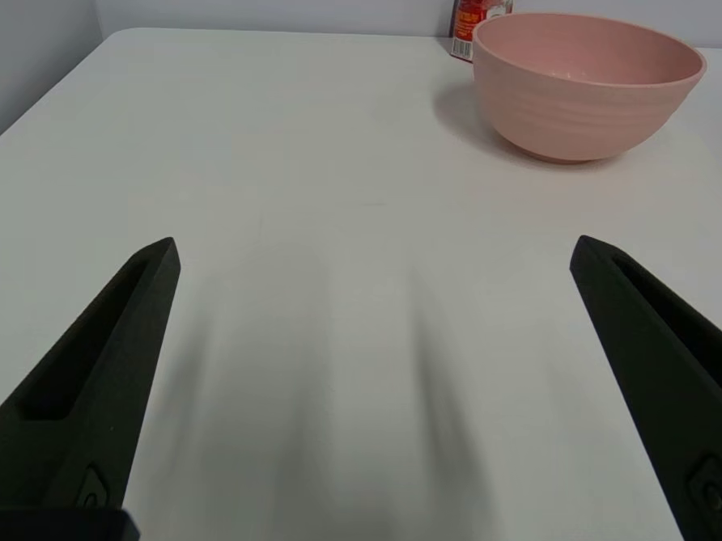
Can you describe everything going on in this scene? A pink bowl sits near the far right of a smooth white table, with a red package with a barcode partly hidden behind it. Two dark gripper fingers reach in from the left and right edges, with nothing held between them. Most of the table is empty, and a pale wall is visible at the back.
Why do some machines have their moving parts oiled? Oil reduces friction, so the parts move smoothly and wear out more slowly.
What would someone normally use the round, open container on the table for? Holding or serving food
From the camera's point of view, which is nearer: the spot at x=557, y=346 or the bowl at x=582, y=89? spot at x=557, y=346
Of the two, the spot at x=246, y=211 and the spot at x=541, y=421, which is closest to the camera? spot at x=541, y=421
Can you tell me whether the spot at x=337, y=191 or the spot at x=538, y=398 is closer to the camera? spot at x=538, y=398
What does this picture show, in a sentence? It shows a white tabletop seen between two dark gripper fingers, with a pink bowl and part of a red package at the far side.
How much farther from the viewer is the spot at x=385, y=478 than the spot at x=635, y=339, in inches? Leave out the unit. 3.6
